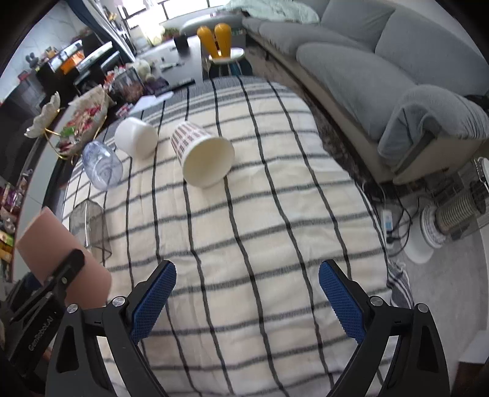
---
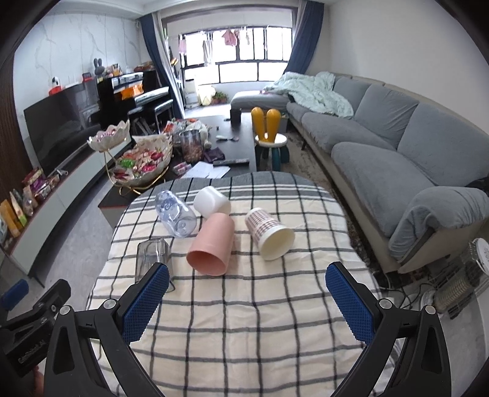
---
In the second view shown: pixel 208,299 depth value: 11.6 in
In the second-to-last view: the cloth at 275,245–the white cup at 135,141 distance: 10.5 in
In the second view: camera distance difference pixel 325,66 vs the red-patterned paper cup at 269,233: 79.2 in
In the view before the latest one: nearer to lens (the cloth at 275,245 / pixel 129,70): the cloth at 275,245
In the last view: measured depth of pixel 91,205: 50.9 in
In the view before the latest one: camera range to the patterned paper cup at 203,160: 8.7 in
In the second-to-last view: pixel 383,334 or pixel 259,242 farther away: pixel 259,242
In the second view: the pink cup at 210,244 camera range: 11.7 in
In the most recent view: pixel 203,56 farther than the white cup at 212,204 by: 108.9 in
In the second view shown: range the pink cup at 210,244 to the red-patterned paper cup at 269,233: 3.9 in
